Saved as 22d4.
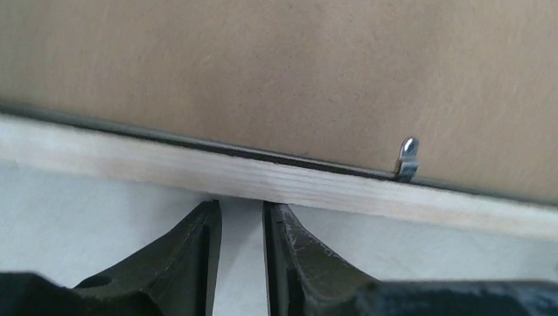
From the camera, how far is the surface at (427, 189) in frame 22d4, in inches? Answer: 6.9
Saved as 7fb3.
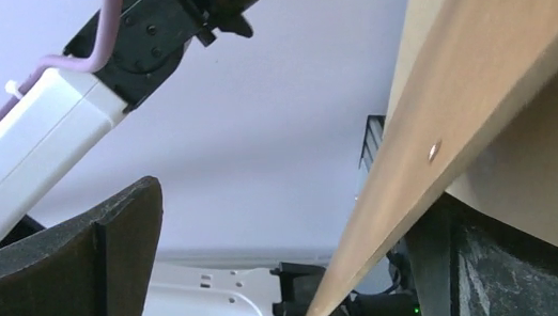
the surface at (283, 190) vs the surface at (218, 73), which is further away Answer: surface at (283, 190)
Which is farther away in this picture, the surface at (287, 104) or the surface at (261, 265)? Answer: surface at (261, 265)
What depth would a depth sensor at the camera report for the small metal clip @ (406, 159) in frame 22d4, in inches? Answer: 6.7
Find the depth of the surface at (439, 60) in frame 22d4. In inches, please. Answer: 6.2
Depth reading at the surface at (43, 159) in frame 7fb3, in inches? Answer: 12.4
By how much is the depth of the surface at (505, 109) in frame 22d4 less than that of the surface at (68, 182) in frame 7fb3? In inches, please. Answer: 20.2
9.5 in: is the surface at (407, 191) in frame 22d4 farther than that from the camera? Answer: no
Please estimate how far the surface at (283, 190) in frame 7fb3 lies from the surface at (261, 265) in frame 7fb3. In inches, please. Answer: 6.9
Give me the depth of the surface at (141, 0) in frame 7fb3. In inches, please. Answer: 10.7
